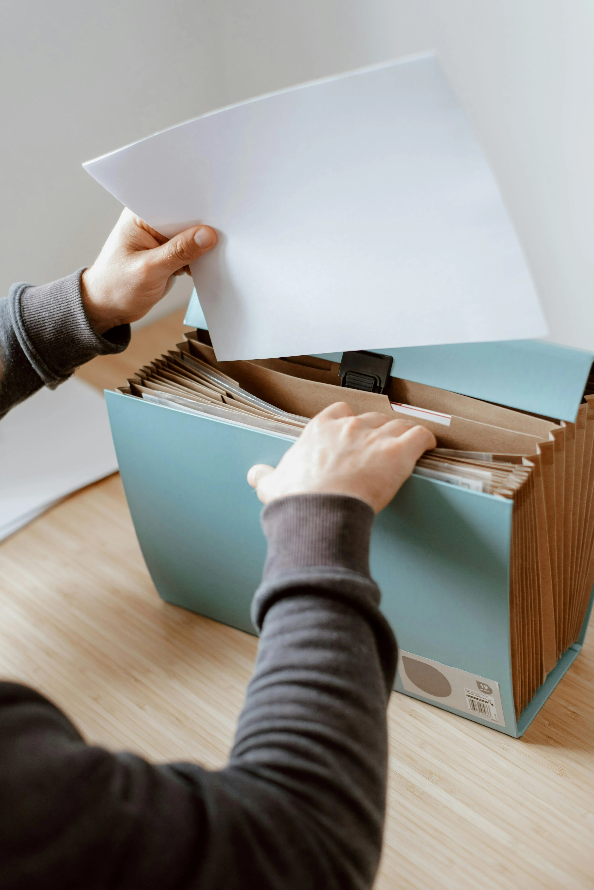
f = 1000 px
how far between the blank paper at 337,219 and the black plastic clasp at 365,371
Use inches.
4.9 inches
Length of the blank paper at 337,219? Use inches.
10.6 inches
Does the width of the blank paper at 337,219 exceed 10 inches?
no
From this photo, how wide is the black plastic clasp at 365,371? Use inches.
1.4 inches
